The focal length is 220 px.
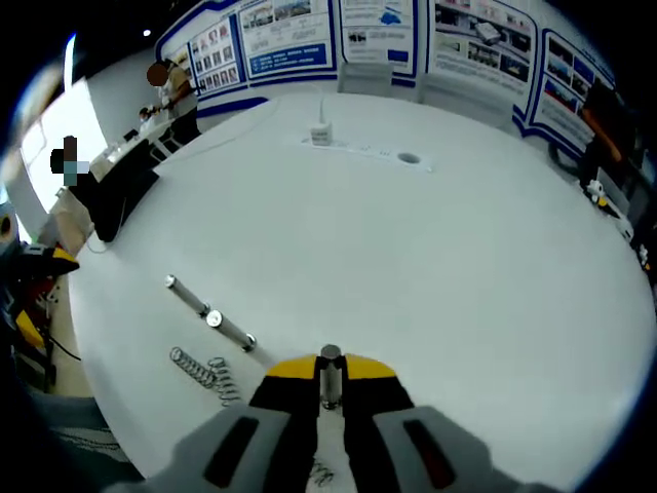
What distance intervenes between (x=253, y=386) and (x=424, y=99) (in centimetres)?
101.2

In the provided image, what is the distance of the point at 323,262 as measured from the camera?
0.213 m

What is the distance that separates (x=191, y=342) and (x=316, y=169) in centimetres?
29.3

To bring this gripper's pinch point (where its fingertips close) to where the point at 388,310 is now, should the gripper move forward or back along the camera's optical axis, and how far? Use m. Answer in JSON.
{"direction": "forward", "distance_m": 0.053}

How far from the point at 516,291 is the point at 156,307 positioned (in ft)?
1.353

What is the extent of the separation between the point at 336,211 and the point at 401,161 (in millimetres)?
173

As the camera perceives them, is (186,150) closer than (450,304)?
No

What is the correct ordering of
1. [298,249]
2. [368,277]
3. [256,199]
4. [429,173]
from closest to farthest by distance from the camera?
1. [368,277]
2. [298,249]
3. [256,199]
4. [429,173]

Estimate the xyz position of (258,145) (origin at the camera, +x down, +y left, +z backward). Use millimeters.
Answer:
(-241, 164, -414)

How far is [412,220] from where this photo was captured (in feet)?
0.801

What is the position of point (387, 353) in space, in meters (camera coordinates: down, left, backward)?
(0.079, -0.044, -0.155)

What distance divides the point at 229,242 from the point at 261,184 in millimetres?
120

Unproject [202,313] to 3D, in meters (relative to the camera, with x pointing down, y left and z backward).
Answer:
(0.058, 0.127, -0.179)

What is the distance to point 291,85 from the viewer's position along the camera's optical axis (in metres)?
1.791

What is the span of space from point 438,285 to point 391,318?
60mm

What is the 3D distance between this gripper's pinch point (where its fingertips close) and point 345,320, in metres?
0.051

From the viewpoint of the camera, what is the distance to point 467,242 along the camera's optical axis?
21.9cm

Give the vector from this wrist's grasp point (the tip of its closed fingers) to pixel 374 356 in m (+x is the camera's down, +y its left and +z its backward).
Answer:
(0.019, -0.029, -0.029)

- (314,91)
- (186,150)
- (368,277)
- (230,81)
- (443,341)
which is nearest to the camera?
(443,341)

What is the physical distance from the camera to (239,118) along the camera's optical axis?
0.619m

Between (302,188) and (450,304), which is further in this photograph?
(302,188)

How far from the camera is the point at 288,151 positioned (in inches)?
14.80

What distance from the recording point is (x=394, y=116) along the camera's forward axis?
0.514 m

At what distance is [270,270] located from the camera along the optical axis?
0.210 m

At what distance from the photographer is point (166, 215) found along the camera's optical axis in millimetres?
291

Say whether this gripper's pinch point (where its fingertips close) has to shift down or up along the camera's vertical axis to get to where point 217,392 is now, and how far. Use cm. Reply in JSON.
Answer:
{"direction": "down", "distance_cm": 5.5}
